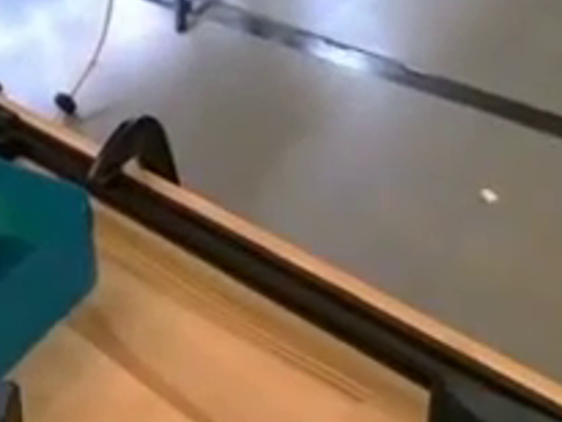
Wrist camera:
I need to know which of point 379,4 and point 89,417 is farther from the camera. point 379,4
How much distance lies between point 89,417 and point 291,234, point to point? ~145 cm
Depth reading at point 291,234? ~194 cm
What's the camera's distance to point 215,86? ~243 cm
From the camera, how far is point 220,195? ~206 cm
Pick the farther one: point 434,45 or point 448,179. point 434,45
